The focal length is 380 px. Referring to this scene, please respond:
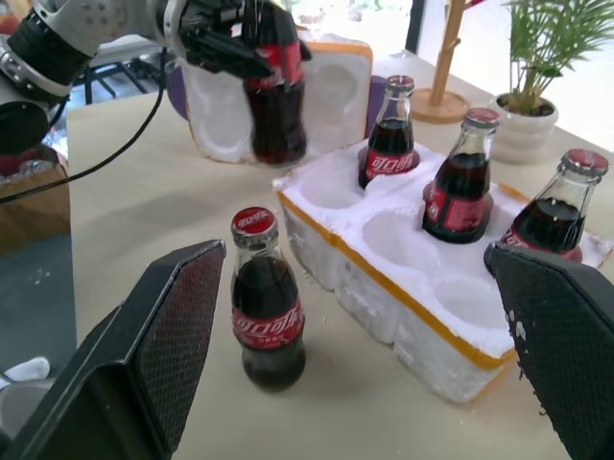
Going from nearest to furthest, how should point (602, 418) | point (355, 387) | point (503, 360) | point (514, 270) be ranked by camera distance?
point (602, 418)
point (514, 270)
point (503, 360)
point (355, 387)

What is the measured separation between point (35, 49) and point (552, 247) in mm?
447

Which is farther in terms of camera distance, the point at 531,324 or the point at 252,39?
the point at 252,39

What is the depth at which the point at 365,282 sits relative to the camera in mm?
315

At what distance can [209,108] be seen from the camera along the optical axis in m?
0.513

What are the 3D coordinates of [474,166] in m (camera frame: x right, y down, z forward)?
(0.141, -0.052, 0.309)

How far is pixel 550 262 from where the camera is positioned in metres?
0.078

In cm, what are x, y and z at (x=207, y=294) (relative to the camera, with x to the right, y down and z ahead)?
(-2.2, 1.5, 8.8)

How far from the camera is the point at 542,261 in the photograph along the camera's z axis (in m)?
0.080

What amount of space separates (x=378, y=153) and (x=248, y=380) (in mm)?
252

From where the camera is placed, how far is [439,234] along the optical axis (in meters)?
0.343

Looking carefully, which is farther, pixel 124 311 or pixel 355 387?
pixel 355 387

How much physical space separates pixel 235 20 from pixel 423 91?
1.785 ft

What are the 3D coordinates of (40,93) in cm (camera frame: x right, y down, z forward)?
(-23.3, -12.1, 33.2)

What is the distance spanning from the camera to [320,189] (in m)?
0.392

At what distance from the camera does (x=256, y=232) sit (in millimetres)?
233

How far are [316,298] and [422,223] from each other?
0.428ft

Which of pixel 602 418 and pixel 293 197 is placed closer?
pixel 602 418

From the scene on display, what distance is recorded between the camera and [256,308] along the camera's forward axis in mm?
258

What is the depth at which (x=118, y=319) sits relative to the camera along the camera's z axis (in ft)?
0.205

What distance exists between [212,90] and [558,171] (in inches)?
15.85

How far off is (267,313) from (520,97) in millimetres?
544

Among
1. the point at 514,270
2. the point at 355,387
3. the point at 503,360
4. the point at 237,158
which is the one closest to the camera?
the point at 514,270
